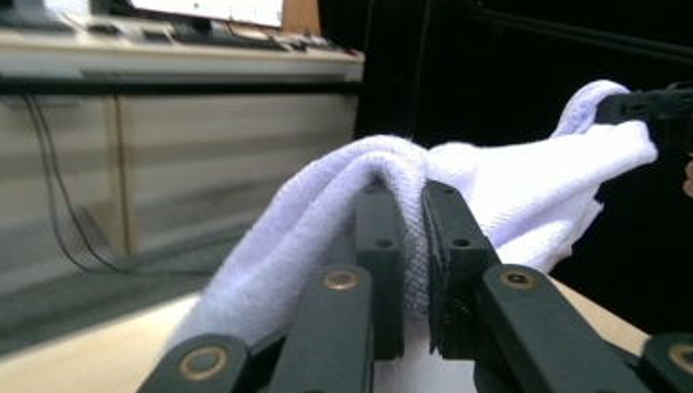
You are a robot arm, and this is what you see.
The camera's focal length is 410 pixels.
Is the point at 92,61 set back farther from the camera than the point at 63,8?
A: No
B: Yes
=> A
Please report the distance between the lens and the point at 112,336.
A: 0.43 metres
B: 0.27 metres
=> A
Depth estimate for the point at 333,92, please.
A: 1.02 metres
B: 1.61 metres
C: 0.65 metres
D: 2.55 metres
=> B
